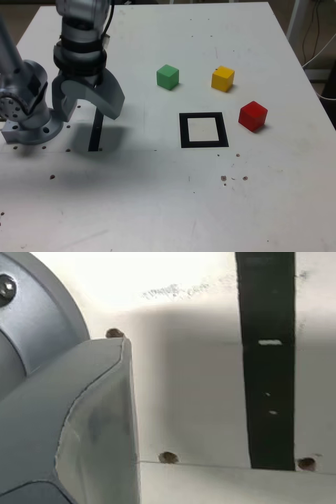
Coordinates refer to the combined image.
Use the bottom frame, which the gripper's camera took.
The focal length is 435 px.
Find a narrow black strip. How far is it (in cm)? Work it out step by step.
Location: (264, 282)
Edges: (238, 293), (295, 292)
Size in pixels = √((295 - 238)² + (293 - 292)²) = 57 px
Real size ≈ 2.0 cm
Depth = focal length · real size / size in pixels = 435 · 2.0 / 57 = 15.3 cm
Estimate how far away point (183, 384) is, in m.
0.190
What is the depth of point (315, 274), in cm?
14.8
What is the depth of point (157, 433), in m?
0.211
